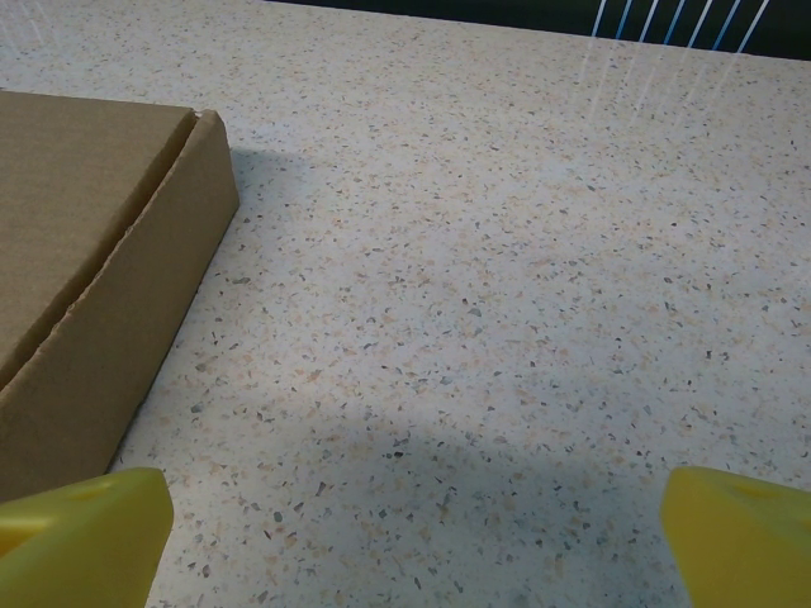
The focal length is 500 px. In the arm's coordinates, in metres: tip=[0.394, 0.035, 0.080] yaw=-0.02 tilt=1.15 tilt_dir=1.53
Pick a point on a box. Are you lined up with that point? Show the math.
Box: at (89, 253)
Going straight down, the gripper lands at: (404, 574)
Error right in the image ≈ -0.100 m
Error up in the image ≈ 0.077 m
Image right, in the arm's axes = (cos(yaw), sin(yaw)) = (cos(-0.02), sin(-0.02)) = (1.000, -0.020)
Image up, in the arm's axes = (-sin(yaw), cos(yaw)) = (0.020, 1.000)
Move = error right × image right + error up × image up = -0.100 × (1.000, -0.020) + 0.077 × (0.020, 1.000) = (-0.098, 0.079) m
New position = tip + move = (0.394, 0.035) + (-0.098, 0.079) = (0.296, 0.114) m
Distance to move = √((-0.098)² + 0.079²) = 0.126 m
Lined up (within 0.02 m)? 0.126 ≥ 0.02, so no
